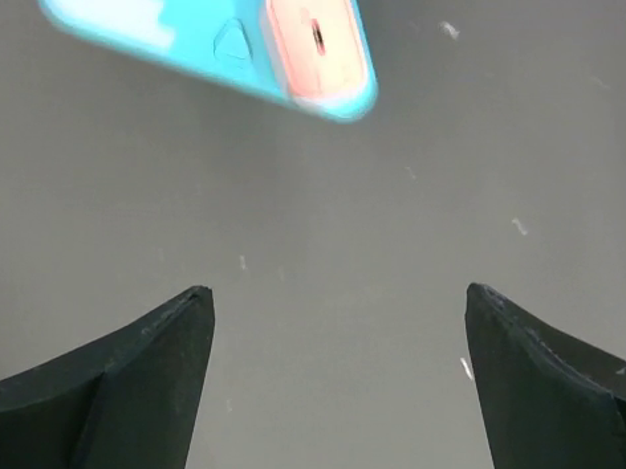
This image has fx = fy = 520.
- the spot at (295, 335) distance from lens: 29.9cm
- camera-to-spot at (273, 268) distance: 28.6cm
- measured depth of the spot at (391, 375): 30.7cm
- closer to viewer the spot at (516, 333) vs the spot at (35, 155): the spot at (516, 333)
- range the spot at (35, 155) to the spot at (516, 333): 25.3cm
